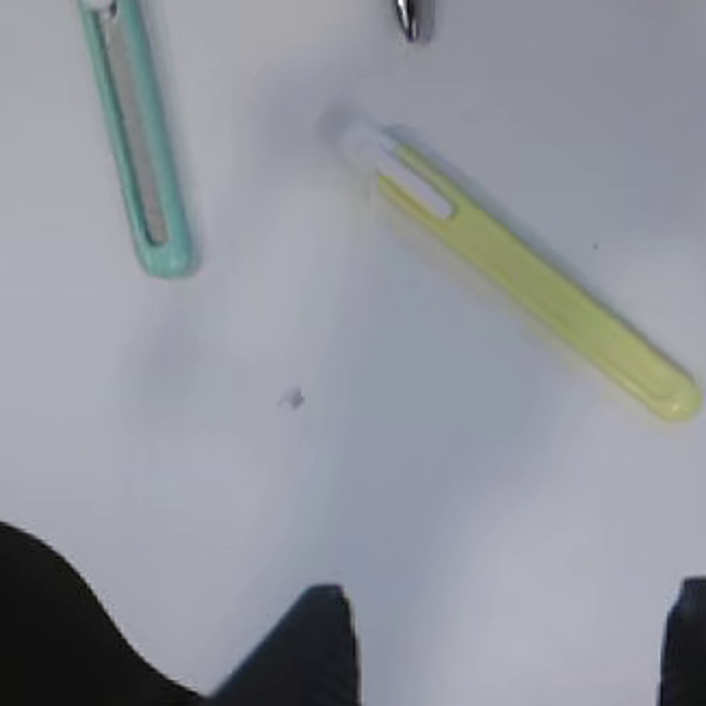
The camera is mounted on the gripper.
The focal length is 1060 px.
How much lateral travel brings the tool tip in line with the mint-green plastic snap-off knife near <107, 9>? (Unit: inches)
4.3 inches left, roughly.
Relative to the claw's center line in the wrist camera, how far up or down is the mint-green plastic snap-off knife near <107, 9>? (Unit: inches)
Just 1.8 inches up.
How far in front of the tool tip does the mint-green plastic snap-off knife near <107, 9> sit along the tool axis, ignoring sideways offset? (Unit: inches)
8.9 inches along the approach axis.
